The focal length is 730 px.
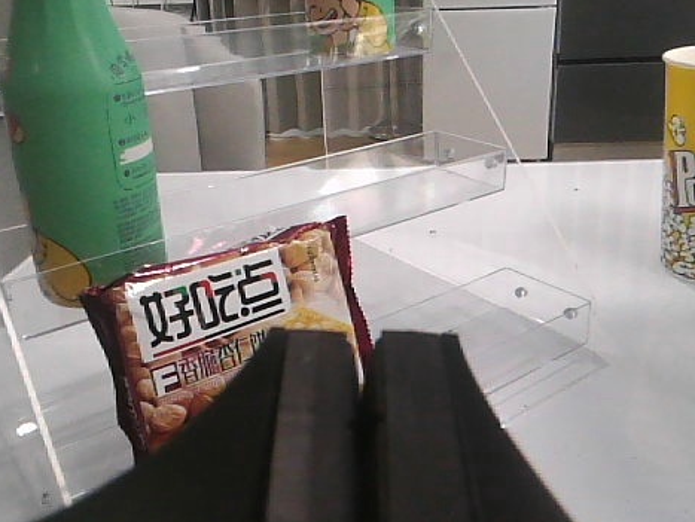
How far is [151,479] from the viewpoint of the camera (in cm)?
7.4

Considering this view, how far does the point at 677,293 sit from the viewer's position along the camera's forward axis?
1.879 ft

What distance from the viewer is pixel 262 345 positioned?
10.8 centimetres

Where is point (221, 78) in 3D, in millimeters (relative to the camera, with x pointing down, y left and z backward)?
(-115, 79, -455)

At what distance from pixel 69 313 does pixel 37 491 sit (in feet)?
0.338

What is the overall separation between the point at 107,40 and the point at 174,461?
12.06 inches

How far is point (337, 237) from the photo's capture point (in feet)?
1.308

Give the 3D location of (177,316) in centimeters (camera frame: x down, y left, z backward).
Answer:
(2.5, 7.9, -34.5)

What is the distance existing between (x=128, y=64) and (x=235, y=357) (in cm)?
15.1

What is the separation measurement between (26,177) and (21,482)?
0.171m

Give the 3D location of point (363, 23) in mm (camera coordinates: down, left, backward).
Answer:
(-168, -12, -507)

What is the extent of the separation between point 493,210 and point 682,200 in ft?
0.736

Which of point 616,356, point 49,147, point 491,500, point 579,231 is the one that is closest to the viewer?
point 491,500

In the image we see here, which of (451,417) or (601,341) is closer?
(451,417)

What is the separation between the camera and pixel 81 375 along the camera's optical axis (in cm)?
50.8

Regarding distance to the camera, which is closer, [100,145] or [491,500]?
[491,500]

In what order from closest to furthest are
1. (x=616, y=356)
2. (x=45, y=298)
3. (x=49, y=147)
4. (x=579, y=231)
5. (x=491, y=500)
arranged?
(x=491, y=500) < (x=49, y=147) < (x=45, y=298) < (x=616, y=356) < (x=579, y=231)

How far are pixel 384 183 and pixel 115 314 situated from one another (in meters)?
0.202

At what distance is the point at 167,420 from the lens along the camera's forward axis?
0.343 m

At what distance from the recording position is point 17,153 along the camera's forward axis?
0.349m

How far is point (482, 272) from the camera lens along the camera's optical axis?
0.627 meters

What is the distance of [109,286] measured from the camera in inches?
13.39

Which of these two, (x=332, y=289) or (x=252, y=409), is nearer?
(x=252, y=409)
